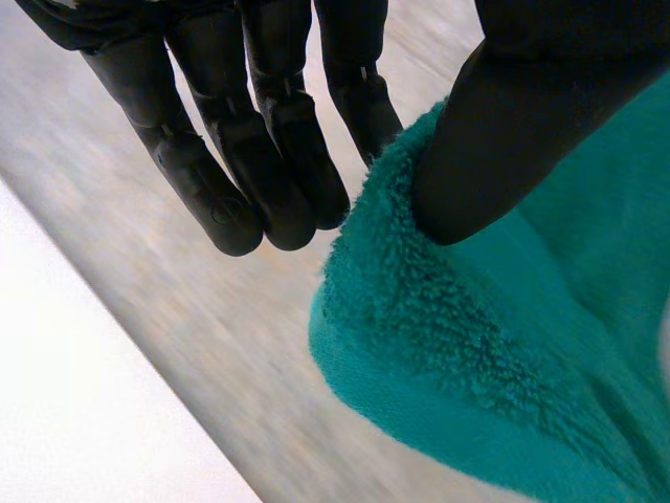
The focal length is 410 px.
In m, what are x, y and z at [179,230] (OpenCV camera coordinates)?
(-0.225, -0.036, 0.591)

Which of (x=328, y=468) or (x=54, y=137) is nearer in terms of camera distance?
(x=328, y=468)

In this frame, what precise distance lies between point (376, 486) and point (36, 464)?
38.4cm

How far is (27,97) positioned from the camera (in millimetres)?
672

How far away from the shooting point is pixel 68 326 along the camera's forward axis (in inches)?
21.55

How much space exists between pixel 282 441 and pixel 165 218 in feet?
1.146

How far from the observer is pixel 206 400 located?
0.543 metres

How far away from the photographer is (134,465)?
47.4 centimetres

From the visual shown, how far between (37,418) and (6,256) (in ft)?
0.782

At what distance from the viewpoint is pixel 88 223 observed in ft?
2.024

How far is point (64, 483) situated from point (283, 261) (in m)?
0.351

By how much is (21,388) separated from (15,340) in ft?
0.213

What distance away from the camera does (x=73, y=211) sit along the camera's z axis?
62.4 cm

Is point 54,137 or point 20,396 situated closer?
point 20,396

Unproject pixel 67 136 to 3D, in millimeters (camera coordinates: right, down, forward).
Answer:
(-426, -188, 646)

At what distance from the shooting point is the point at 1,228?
58.8 cm

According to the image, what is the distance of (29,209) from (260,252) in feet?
1.278

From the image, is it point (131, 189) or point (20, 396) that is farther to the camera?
point (131, 189)

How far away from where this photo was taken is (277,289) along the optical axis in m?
0.549

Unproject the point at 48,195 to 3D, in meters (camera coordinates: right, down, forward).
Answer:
(-0.448, -0.093, 0.636)

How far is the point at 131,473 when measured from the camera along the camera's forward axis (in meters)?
0.468
